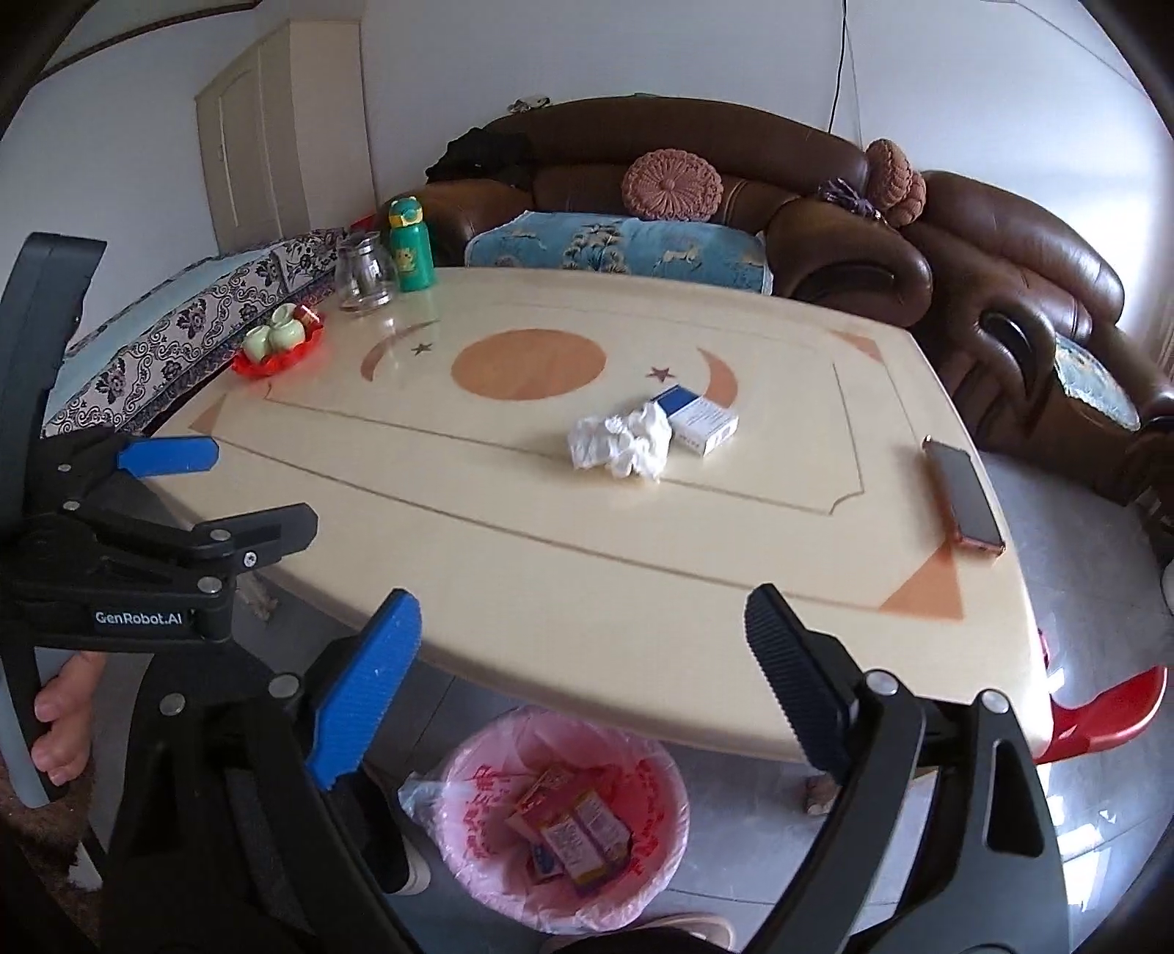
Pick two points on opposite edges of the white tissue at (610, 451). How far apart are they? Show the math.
True size ≈ 9.8 cm
Edge pixels: (572, 462), (671, 436)
Size in pixels = √((671 - 572)² + (462 - 436)²) = 102 px
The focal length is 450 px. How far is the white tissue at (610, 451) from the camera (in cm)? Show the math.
Distance from the camera = focal length × true size / size in pixels = 450 × 9.8 / 102 = 43.2 cm
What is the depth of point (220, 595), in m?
0.080
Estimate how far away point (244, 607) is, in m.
0.799
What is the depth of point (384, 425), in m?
0.496
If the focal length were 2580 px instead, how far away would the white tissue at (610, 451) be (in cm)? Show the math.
Distance from the camera = focal length × true size / size in pixels = 2580 × 9.8 / 102 = 247.9 cm
